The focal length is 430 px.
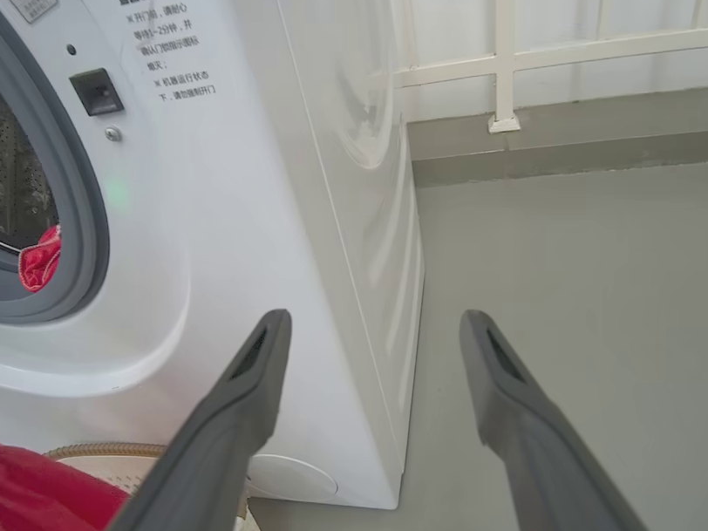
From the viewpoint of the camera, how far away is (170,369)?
35.5cm

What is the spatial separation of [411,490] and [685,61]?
124.5 centimetres

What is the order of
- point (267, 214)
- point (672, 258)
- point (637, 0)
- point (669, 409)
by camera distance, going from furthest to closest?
point (637, 0)
point (672, 258)
point (669, 409)
point (267, 214)

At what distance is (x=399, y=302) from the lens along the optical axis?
1.726 ft

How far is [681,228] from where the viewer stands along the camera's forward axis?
30.98 inches

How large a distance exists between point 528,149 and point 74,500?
1050 mm

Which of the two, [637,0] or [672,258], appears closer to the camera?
[672,258]

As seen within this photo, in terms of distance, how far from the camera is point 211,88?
0.204 m

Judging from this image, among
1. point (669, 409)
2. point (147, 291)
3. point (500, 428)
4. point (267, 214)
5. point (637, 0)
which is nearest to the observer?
point (500, 428)

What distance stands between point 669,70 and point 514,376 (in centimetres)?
137.7

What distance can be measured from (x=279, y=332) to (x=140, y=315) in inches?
11.79

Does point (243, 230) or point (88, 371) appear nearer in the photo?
point (243, 230)

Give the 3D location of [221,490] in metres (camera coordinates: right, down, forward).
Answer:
(-0.021, 0.036, 0.066)

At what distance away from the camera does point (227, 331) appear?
0.312 metres

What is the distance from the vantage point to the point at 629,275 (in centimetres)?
71.8

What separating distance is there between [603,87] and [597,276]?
699 mm

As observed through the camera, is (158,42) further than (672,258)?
No

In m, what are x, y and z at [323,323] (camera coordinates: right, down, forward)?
(-0.021, 0.039, 0.288)

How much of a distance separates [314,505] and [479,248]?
0.577 m

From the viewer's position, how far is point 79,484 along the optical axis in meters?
0.326

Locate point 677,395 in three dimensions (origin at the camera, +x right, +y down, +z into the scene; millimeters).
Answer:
(416, 167, 525)

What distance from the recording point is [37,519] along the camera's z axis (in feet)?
0.995

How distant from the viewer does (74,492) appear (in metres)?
0.323
